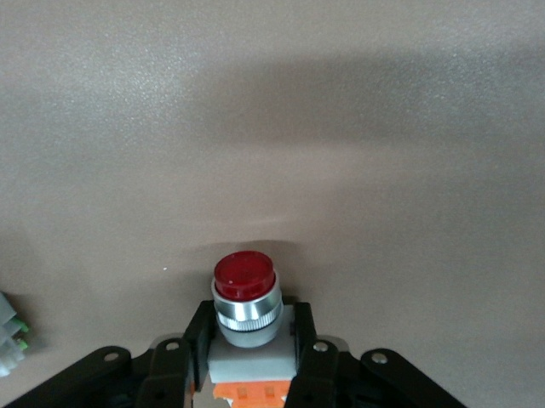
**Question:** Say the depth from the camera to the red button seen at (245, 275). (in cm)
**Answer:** About 12.8 cm.

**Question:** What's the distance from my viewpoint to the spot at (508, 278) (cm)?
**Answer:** About 15.3 cm.

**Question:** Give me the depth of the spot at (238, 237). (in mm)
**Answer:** About 147 mm.

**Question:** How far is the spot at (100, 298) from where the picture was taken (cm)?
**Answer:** About 15.8 cm.

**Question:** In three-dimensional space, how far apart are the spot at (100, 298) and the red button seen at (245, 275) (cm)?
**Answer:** About 8.1 cm.

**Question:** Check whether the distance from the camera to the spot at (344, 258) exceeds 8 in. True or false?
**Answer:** False.

